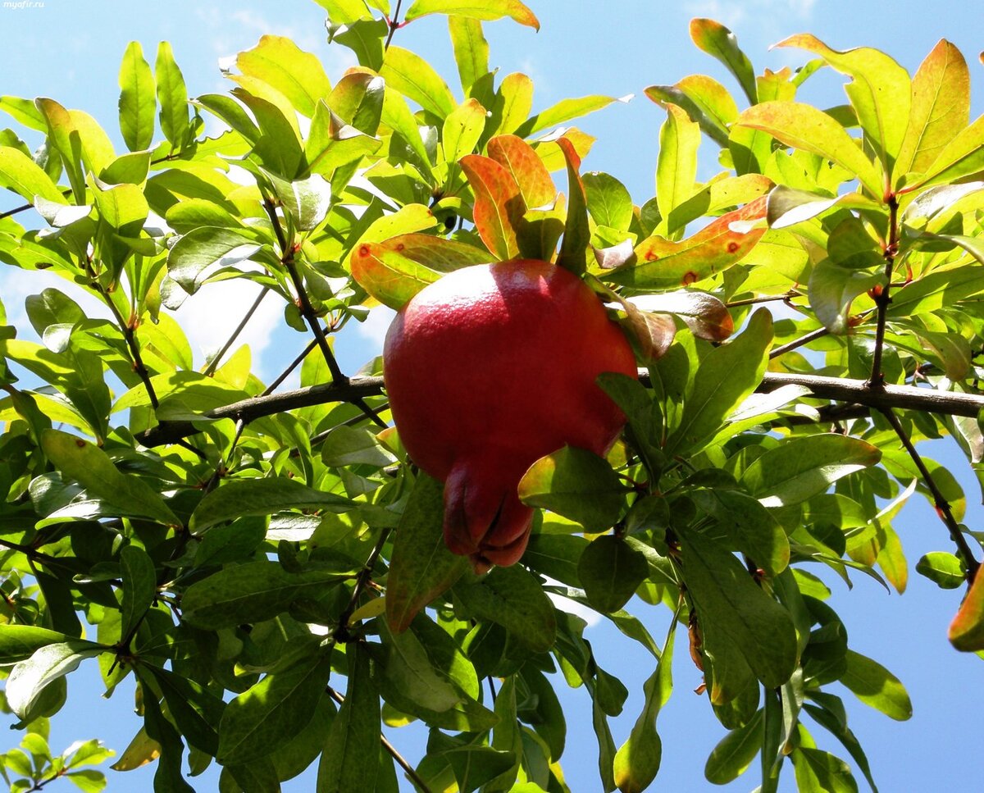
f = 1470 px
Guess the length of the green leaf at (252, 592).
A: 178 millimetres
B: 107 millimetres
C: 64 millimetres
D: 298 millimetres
C
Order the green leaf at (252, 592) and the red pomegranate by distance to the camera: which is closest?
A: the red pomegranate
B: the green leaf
A
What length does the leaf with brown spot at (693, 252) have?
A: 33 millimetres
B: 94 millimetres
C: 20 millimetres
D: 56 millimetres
D
